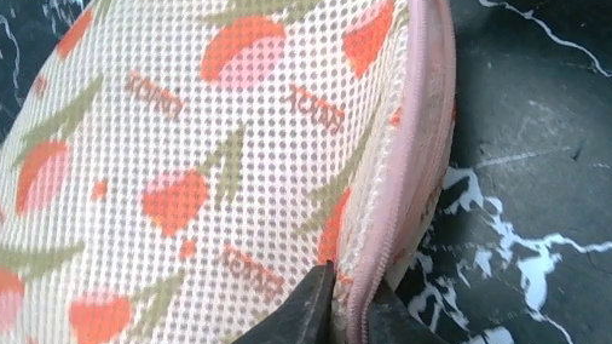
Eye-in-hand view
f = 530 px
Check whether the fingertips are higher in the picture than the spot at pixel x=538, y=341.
yes

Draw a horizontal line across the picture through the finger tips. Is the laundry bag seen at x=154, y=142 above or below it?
above

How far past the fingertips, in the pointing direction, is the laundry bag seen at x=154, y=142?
1.7 inches

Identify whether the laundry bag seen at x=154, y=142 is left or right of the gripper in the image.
left

